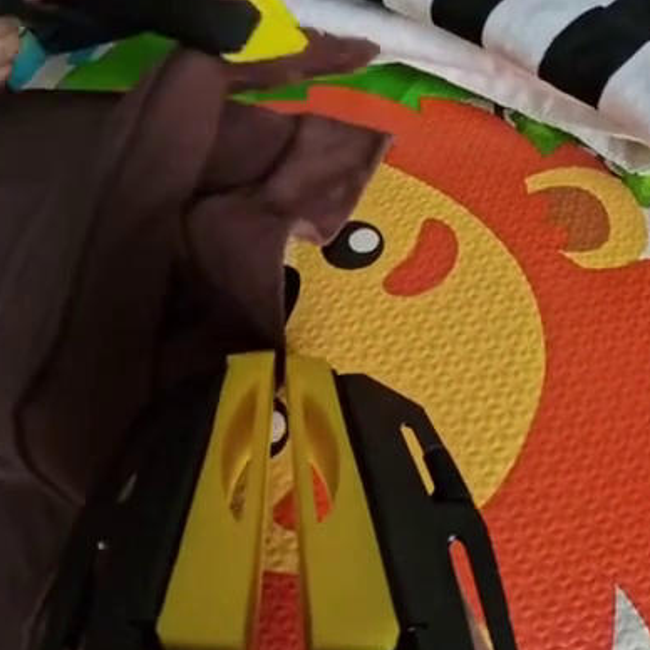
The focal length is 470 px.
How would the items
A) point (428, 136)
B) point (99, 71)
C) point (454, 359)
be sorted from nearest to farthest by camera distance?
point (454, 359), point (428, 136), point (99, 71)

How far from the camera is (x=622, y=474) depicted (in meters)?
0.23

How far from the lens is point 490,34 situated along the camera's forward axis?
0.30 metres

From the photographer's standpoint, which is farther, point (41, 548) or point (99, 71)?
point (99, 71)

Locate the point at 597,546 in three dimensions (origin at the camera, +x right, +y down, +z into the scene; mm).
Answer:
(151, 116, 217)

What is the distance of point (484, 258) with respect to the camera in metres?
0.31

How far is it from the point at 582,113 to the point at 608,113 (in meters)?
0.07

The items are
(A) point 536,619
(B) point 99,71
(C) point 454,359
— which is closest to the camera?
(A) point 536,619

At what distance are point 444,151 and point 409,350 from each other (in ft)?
0.58

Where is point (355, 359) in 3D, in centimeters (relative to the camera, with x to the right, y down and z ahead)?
(1.9, 2.1, 29.0)

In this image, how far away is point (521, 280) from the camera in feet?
0.98

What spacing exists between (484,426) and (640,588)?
0.13 meters

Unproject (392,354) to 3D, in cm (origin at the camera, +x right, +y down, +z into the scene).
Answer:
(4.2, 1.7, 28.8)

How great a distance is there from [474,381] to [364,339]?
0.07 m

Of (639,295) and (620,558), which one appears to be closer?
(620,558)

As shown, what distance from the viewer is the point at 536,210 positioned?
1.068 ft

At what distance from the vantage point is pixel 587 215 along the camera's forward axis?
0.32 meters

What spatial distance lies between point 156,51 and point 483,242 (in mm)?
462

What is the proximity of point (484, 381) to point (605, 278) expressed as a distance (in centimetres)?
11.7

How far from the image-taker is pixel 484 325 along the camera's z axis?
0.29 meters

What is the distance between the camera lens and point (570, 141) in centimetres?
35.6

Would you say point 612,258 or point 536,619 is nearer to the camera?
point 536,619

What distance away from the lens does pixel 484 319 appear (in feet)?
0.95
